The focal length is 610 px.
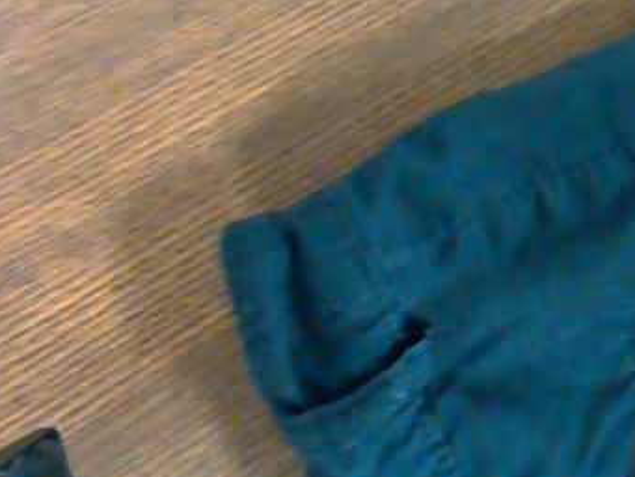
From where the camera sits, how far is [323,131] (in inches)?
6.33

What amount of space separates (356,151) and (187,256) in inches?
2.03

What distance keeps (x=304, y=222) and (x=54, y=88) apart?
2.76 inches

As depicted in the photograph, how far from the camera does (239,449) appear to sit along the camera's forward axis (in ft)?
0.498

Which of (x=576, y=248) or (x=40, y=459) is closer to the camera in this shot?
(x=40, y=459)

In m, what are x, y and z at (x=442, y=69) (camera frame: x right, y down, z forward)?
(0.035, -0.047, 0.166)

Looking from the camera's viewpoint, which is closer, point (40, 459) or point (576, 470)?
point (40, 459)

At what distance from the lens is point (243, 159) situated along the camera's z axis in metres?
0.158

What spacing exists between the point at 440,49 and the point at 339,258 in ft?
0.216

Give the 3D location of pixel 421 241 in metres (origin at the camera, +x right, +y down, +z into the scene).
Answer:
(0.027, 0.001, 0.153)

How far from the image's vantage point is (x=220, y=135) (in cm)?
15.8

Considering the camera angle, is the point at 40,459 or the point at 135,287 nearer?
the point at 40,459

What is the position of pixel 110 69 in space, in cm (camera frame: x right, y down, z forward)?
(-5.2, -4.2, 15.6)

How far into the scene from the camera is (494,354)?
157 millimetres

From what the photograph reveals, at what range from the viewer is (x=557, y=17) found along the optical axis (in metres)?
0.171

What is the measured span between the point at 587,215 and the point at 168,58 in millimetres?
118

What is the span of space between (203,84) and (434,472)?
4.57 inches

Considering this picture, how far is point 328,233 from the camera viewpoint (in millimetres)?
151

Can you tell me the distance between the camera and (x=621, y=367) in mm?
161

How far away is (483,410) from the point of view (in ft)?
0.513

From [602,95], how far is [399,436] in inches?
4.23
